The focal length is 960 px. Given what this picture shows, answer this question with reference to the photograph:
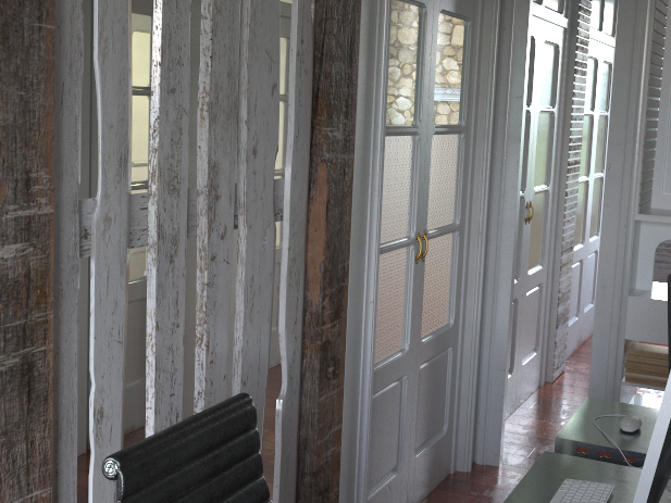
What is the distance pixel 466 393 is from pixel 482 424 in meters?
0.21

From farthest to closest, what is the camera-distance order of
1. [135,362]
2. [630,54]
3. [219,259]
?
1. [135,362]
2. [630,54]
3. [219,259]

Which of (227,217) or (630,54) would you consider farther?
(630,54)

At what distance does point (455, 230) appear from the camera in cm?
402

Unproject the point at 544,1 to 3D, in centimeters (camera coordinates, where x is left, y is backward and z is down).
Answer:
(-109, -495, -131)

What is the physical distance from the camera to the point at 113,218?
203 cm

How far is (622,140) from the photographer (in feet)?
13.0

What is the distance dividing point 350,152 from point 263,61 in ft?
1.70

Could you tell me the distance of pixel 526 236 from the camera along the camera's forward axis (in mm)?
5040

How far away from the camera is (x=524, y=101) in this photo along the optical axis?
4135 mm

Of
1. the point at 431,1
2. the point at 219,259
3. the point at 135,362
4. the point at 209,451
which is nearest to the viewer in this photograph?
the point at 209,451

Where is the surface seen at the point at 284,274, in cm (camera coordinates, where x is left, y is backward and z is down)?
(14, -273, 6)

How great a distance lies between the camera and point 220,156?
7.73 feet

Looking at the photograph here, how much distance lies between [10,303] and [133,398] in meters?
3.01

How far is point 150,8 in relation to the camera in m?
4.45

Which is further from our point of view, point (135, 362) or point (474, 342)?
point (135, 362)

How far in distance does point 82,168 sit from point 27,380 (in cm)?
249

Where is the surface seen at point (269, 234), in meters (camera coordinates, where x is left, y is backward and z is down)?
(0.18, -2.61, -0.05)

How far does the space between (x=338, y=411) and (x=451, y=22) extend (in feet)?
5.36

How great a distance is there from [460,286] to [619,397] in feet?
2.72

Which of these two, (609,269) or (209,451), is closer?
(209,451)

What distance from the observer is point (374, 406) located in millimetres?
3439

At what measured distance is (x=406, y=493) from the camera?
3.79m
